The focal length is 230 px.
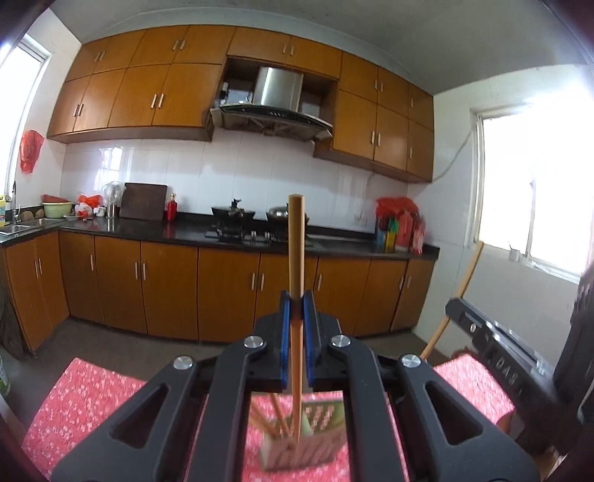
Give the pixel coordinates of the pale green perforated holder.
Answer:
(316, 445)

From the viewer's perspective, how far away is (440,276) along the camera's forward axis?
5.879 ft

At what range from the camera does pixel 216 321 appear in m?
1.42

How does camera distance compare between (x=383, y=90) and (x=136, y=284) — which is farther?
(x=383, y=90)

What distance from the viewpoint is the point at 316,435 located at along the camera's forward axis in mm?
221

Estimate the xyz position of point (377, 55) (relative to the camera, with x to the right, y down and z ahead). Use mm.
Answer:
(793, -1834, 1575)

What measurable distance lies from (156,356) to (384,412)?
1640 millimetres

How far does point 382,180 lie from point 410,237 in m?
0.68

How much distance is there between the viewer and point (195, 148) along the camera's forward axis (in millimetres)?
1688

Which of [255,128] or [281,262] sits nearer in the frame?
[281,262]

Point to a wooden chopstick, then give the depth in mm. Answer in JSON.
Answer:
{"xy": [296, 260], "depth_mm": 105}

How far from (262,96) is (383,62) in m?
1.32

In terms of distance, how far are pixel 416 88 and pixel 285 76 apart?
1387mm

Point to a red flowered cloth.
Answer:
(85, 397)

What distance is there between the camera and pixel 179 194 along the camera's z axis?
5.654 ft

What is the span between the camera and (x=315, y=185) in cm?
203.4

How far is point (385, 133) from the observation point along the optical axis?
5.614 feet

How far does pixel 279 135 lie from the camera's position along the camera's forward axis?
6.019 feet

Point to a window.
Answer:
(535, 185)

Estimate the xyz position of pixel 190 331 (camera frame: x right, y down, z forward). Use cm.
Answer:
(-73.6, 62.2, 137.9)

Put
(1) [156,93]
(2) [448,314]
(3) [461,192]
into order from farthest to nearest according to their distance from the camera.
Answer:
(3) [461,192]
(1) [156,93]
(2) [448,314]
